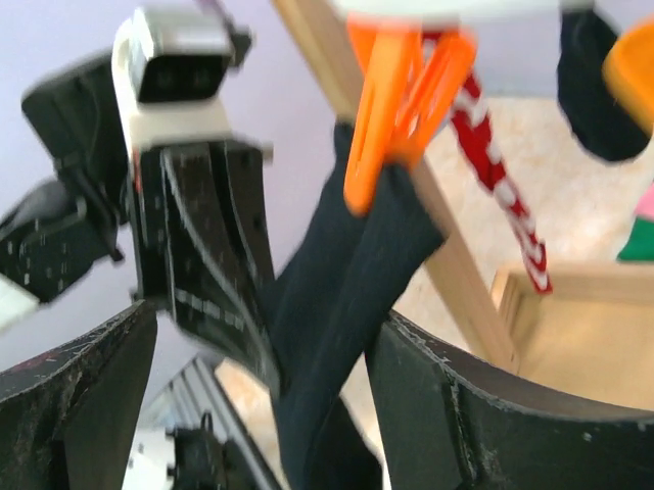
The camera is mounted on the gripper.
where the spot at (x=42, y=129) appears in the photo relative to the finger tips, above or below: Above.
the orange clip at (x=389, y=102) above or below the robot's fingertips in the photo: Above.
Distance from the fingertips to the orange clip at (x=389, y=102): 76 millimeters.
